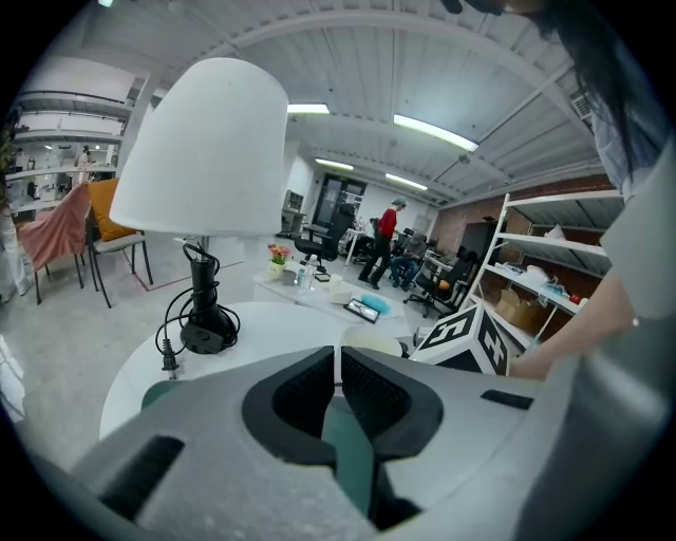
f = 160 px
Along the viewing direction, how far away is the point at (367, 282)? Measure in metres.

2.85 metres

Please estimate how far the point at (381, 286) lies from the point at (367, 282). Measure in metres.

0.29 metres

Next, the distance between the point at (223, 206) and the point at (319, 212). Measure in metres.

5.01 metres

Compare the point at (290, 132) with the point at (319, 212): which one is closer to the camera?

the point at (290, 132)

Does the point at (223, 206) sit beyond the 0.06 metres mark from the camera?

yes

